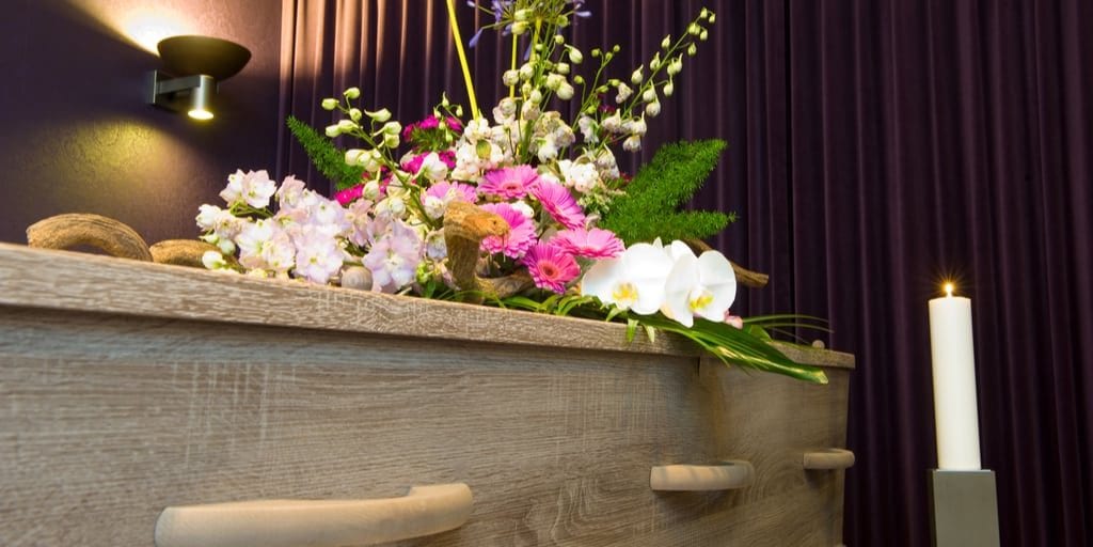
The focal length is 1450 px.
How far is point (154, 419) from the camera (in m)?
1.253
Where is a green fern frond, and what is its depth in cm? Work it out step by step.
Position in the image: (668, 196)
Endpoints: (619, 236), (725, 145)
Size in pixels = sqrt((725 - 619)**2 + (236 - 145)**2) = 140 px
Actual size ~ 20.1 cm
Distance from the camera = focal length * actual size / size in pixels = 1450 * 20.1 / 140 = 208.2 cm
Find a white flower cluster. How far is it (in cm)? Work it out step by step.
Position in the image: (309, 234)
Endpoints: (196, 217), (424, 252)
Size in pixels = sqrt((424 - 196)**2 + (252 - 217)**2) = 231 px
Actual size ~ 28.0 cm
Distance from the camera = focal length * actual size / size in pixels = 1450 * 28.0 / 231 = 175.8 cm
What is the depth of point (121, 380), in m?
1.234
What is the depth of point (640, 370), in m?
1.785
